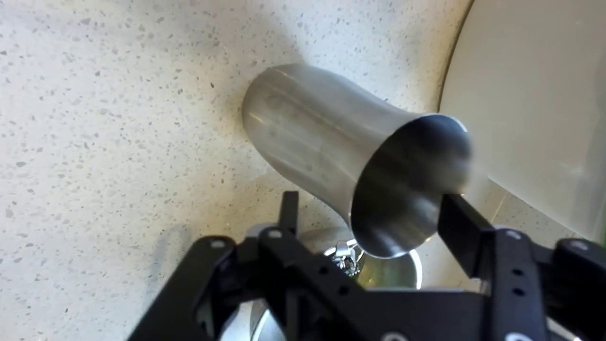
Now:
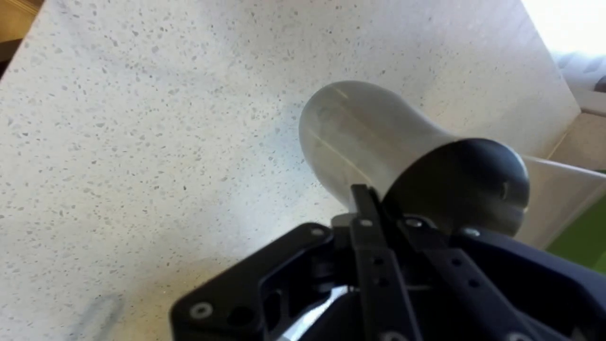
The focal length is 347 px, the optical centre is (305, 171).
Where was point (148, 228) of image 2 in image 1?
[188, 144]
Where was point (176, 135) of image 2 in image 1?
[180, 16]
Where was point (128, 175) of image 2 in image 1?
[143, 82]
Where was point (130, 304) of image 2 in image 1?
[198, 233]
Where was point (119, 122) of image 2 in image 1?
[106, 13]
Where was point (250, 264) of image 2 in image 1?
on the gripper
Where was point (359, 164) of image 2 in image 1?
moved
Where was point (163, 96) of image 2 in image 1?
out of view
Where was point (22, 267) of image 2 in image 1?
[70, 216]
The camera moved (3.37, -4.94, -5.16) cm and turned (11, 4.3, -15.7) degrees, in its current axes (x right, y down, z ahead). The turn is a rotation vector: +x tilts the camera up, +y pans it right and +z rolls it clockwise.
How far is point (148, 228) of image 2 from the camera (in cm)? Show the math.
Same point in image 1: (188, 144)
Lens distortion: small
Corrected for the turn = (188, 144) rotated by (-11, -4.3, 15.7) degrees = (162, 175)
Shift in y = 175 − 228 = -53 px
Pixels from centre = 175 − 171 = 4 px
Depth = (focal length × move down − pixels from centre × move ahead) ÷ shift = (347 × (-4.94) − 4 × (-5.16)) ÷ (-53) = (-1714.18 − (-20.64)) ÷ (-53) = -1693.54 ÷ (-53) = 32.0 cm
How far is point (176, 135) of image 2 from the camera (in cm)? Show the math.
Same point in image 1: (180, 16)
Lens distortion: small
Corrected for the turn = (180, 16) rotated by (-11, -4.3, 15.7) degrees = (196, 58)
Shift in y = 58 − 135 = -77 px
Pixels from centre = 58 − 171 = -113 px
Depth = (focal length × move down − pixels from centre × move ahead) ÷ shift = (347 × (-4.94) − (-113) × (-5.16)) ÷ (-77) = (-1714.18 − 583.08) ÷ (-77) = -2297.26 ÷ (-77) = 29.8 cm
